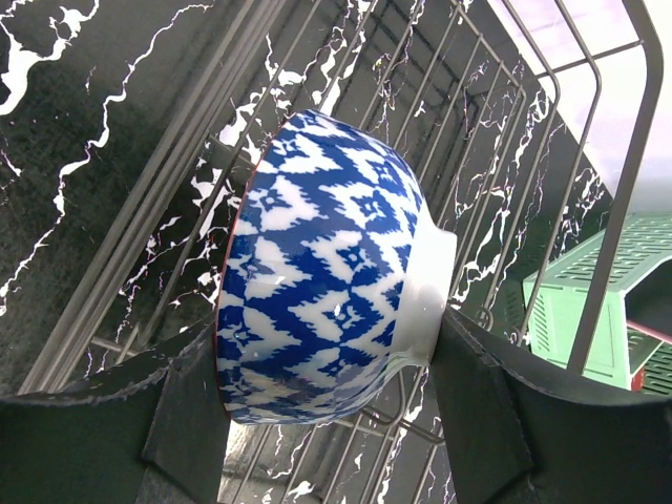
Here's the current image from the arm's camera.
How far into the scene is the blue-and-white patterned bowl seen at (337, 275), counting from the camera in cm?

approx. 10.5 centimetres

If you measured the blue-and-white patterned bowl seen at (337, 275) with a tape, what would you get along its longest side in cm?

approx. 9.2 centimetres

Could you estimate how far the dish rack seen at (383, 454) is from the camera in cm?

approx. 31.5 centimetres

